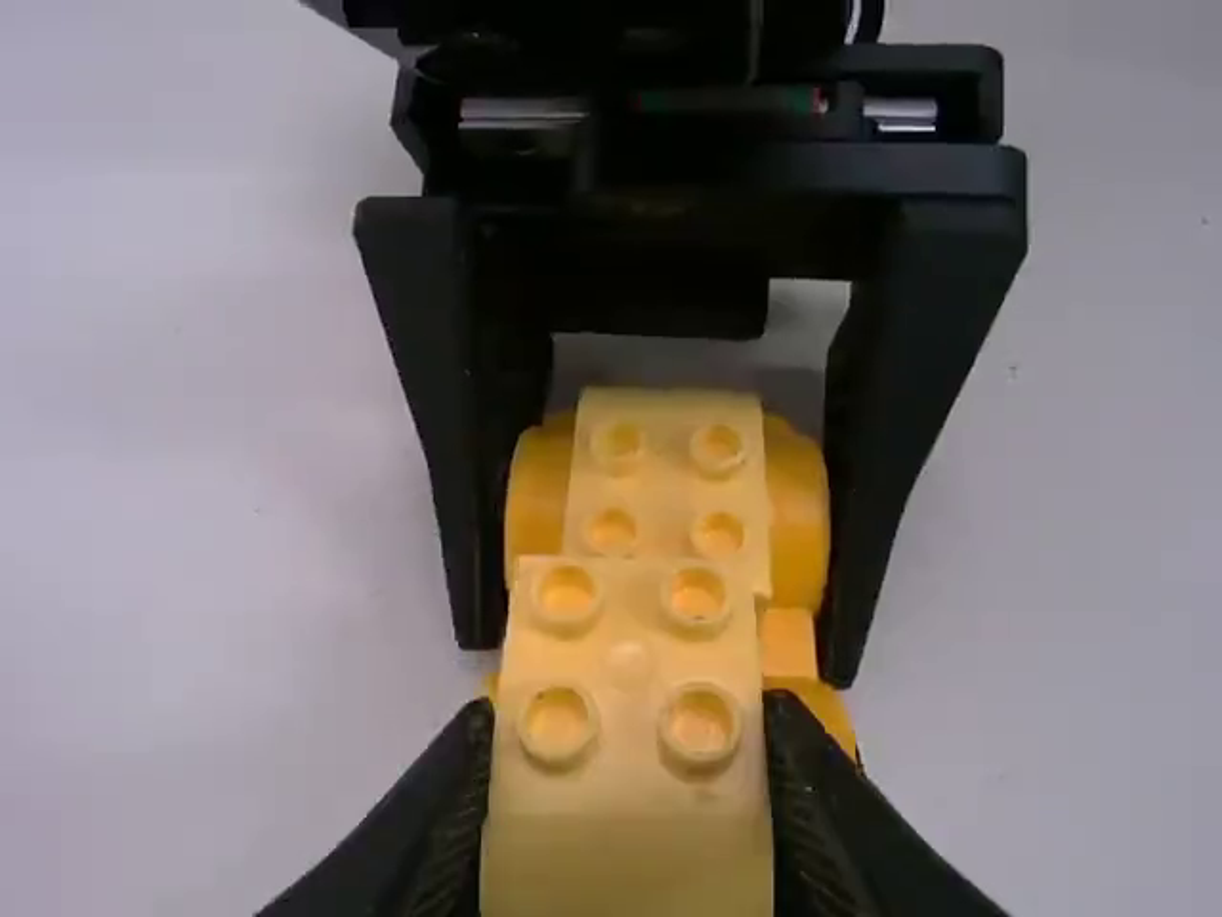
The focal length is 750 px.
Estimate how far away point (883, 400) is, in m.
0.113
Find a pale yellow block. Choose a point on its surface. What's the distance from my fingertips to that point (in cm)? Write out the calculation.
Where the fingertips would meet: pixel (631, 736), depth ≈ 9.5 cm
Pale yellow block: pixel (669, 478), depth ≈ 11.8 cm
Forward = object depth − fingertip depth = 11.8 − 9.5 = 2.3 cm
Right of the fingertips ≈ 0.6 cm
Down from the fingertips ≈ -3.2 cm
Total distance = √(forward² + right² + down²) = √(2.3² + 0.6² + (-3.2)²) = 4.0 cm
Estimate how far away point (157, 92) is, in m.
0.267
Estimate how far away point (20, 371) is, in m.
0.192
